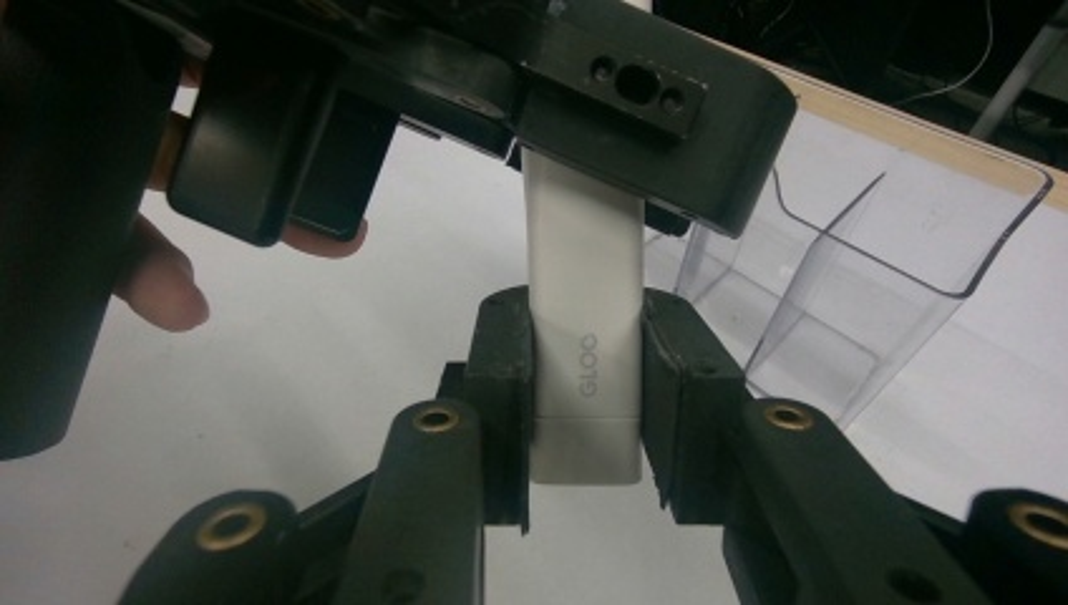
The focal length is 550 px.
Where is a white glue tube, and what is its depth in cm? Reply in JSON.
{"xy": [583, 218], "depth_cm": 9.0}
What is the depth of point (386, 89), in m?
0.116
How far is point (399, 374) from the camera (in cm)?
23.4
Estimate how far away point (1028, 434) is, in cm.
22.2
